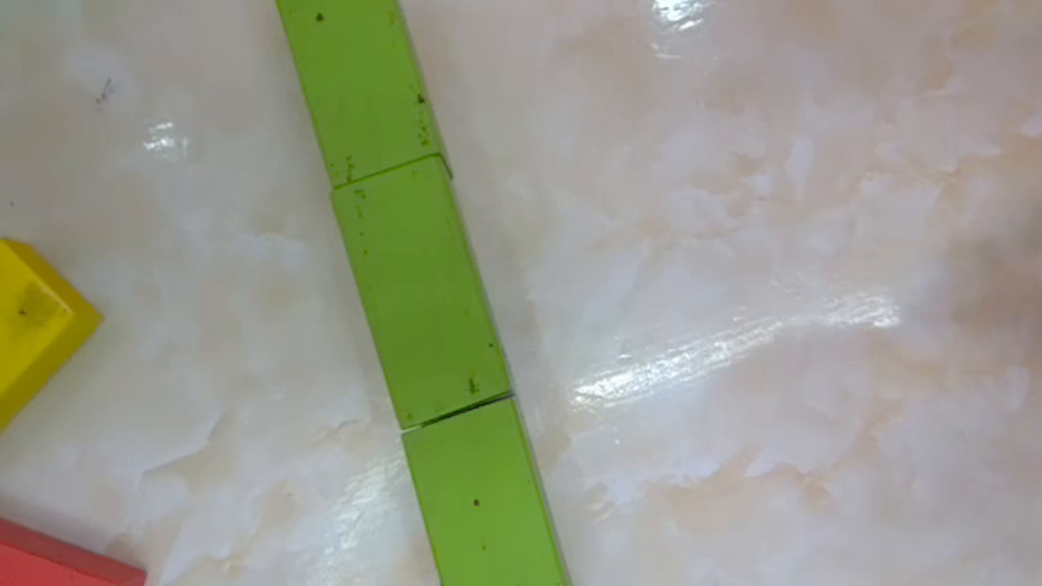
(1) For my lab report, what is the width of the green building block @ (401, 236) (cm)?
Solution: Somewhere near 3.0 cm.
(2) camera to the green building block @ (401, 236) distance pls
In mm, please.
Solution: Around 204 mm.
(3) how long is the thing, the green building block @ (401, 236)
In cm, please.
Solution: Around 5.9 cm, longest side.
